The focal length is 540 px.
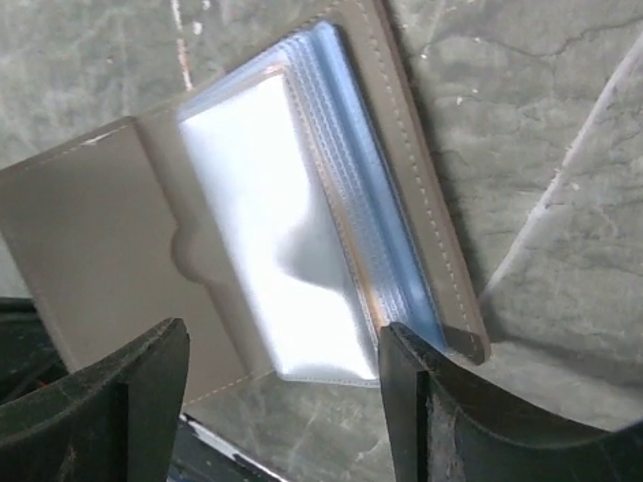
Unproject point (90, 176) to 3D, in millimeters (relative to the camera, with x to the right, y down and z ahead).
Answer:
(-78, -22, 179)

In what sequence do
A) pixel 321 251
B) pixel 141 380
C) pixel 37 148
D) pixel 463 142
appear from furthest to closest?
1. pixel 37 148
2. pixel 321 251
3. pixel 463 142
4. pixel 141 380

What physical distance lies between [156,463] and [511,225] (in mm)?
101

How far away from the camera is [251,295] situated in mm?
185

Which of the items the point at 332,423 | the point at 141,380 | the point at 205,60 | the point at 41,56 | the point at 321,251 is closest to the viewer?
the point at 141,380

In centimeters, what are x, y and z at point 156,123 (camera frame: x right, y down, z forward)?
(-5.6, -4.0, 18.3)

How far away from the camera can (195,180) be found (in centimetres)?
18.3

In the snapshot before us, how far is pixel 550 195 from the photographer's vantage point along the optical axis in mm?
127

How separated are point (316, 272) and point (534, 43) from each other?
8.2cm

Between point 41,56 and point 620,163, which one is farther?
point 41,56

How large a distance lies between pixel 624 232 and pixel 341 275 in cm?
7.2

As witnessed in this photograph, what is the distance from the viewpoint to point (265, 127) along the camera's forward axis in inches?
5.96

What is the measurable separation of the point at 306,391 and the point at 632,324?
0.408 feet

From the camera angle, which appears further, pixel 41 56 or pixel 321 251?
pixel 41 56

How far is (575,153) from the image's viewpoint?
0.120 meters

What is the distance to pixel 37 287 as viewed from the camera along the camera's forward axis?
0.593 feet

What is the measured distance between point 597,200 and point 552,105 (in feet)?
0.076

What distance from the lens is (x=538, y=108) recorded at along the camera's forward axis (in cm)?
12.1

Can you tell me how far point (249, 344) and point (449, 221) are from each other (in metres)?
0.091

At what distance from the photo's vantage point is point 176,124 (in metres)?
0.178

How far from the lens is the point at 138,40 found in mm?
193

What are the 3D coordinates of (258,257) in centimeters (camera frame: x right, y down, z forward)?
(-2.0, 0.5, 17.4)

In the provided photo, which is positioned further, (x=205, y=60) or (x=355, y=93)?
(x=205, y=60)
